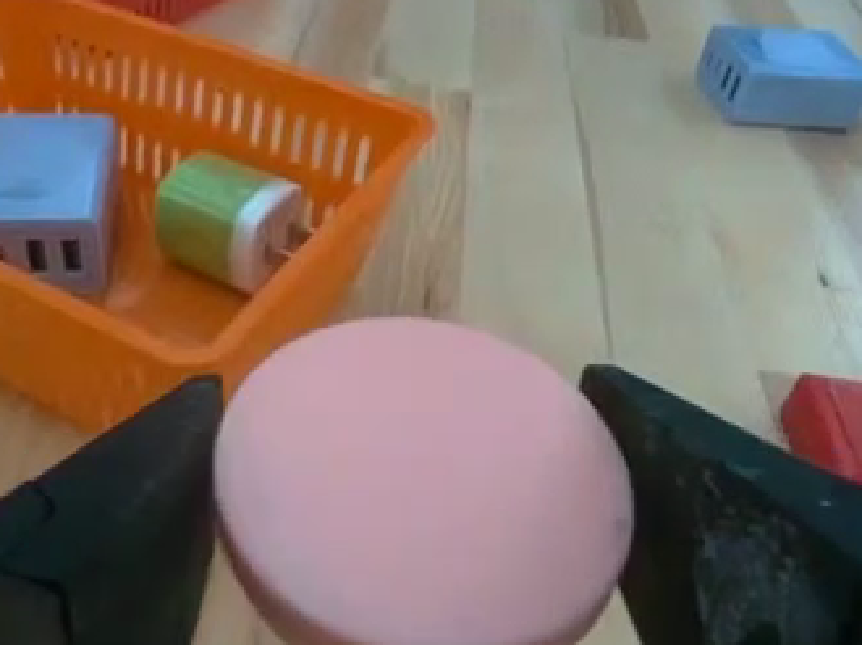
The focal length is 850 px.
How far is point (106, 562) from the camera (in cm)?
6.4
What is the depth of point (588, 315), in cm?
25.9
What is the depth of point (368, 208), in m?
0.203
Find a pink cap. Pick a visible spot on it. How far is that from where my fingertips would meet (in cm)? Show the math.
Where the fingertips would meet: pixel (412, 411), depth ≈ 11.0 cm
Pink cap: pixel (420, 486), depth ≈ 8.6 cm
Ahead = object depth − fingertip depth = 8.6 − 11.0 = -2.4 cm
Right of the fingertips ≈ -0.1 cm
Down from the fingertips ≈ 0.4 cm
Total distance = √(ahead² + right² + down²) = √((-2.4)² + (-0.1)² + 0.4²) = 2.4 cm
